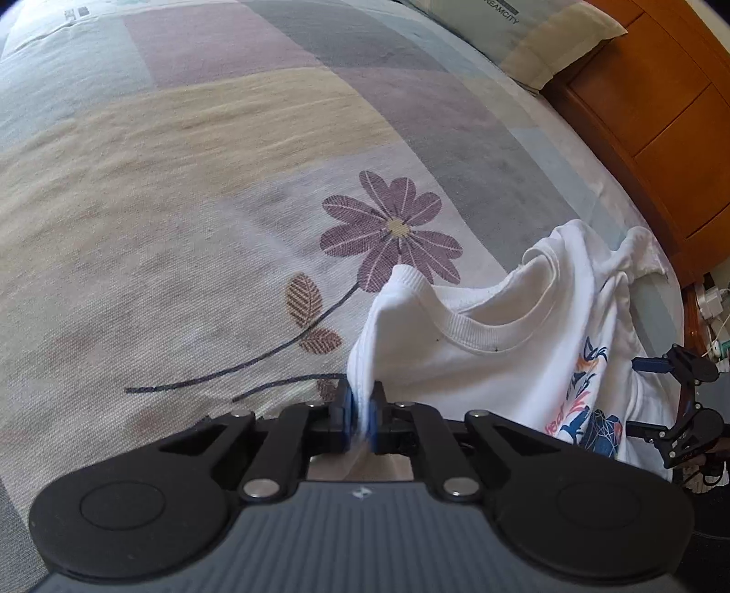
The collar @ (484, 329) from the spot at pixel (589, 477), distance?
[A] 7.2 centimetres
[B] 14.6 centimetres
B
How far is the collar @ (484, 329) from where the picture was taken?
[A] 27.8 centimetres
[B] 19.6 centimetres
B
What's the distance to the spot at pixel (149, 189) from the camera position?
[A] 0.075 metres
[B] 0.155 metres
B
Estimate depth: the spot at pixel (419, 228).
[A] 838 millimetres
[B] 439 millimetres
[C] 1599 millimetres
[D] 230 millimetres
D
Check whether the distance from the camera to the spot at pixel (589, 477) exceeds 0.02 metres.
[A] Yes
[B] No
A
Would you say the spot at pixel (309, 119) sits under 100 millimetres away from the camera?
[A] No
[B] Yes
A
